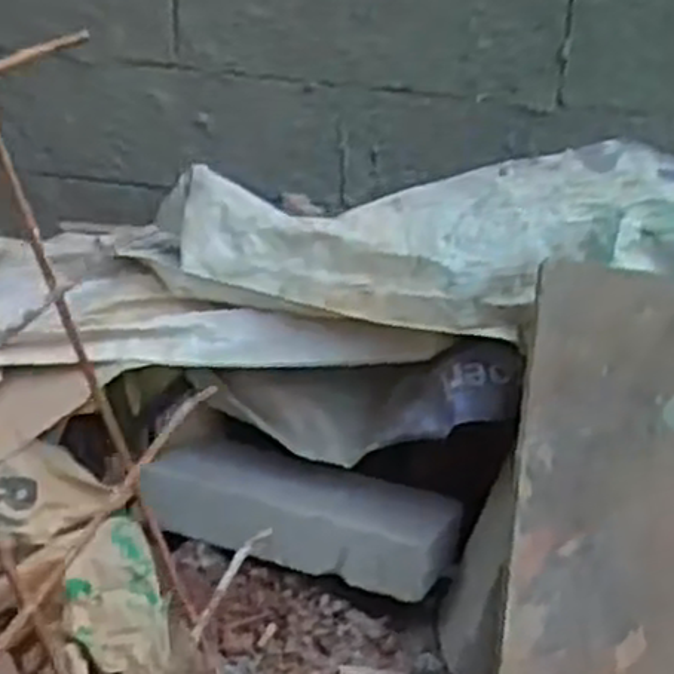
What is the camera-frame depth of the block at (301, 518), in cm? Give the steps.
Edge pixels: (140, 475), (454, 557)
Physical size across the view ≈ 36.6 cm
Apparent size = √((454 - 140)² + (557 - 475)²) = 325 px
Focal length ≈ 1060 px
Distance = focal length · physical size / apparent size = 1060 · 36.6 / 325 = 119.4 cm
